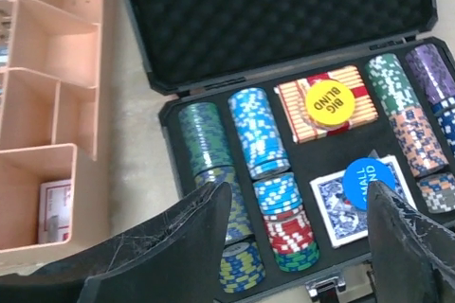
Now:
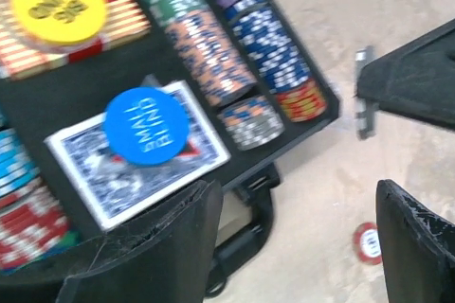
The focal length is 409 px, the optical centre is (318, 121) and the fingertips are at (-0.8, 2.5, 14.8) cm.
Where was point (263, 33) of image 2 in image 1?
out of view
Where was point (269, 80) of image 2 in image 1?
out of view
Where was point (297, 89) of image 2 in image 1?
out of view
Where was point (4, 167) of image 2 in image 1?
[289, 194]
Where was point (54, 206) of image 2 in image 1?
[307, 224]
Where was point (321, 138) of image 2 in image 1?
out of view
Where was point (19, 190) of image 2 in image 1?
[293, 210]
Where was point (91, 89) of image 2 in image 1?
[338, 154]
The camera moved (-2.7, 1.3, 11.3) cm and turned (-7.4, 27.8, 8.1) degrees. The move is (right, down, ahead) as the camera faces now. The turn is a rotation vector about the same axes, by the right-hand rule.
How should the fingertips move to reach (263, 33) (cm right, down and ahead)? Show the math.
Same point in image 1: out of view, so can't triangulate
Depth ≈ 32.8 cm
Right of the camera = (x - centre x) * depth / focal length = (263 - 318) * 32.8 / 409 = -4.4 cm
Down from the camera = (y - centre y) * depth / focal length = (33 - 121) * 32.8 / 409 = -7.1 cm
Offset = (right, down, depth) - fingertips = (-4.4, -7.1, 32.8) - (-0.8, 2.5, 14.8) = (-3.6, -9.6, 18.0) cm
Between the fingers? no
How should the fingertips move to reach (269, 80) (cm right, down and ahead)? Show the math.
Same point in image 1: out of view, so can't triangulate
Depth ≈ 33.0 cm
Right of the camera = (x - centre x) * depth / focal length = (269 - 318) * 33.0 / 409 = -4.0 cm
Down from the camera = (y - centre y) * depth / focal length = (80 - 121) * 33.0 / 409 = -3.3 cm
Offset = (right, down, depth) - fingertips = (-4.0, -3.3, 33.0) - (-0.8, 2.5, 14.8) = (-3.2, -5.8, 18.2) cm
Between the fingers? no
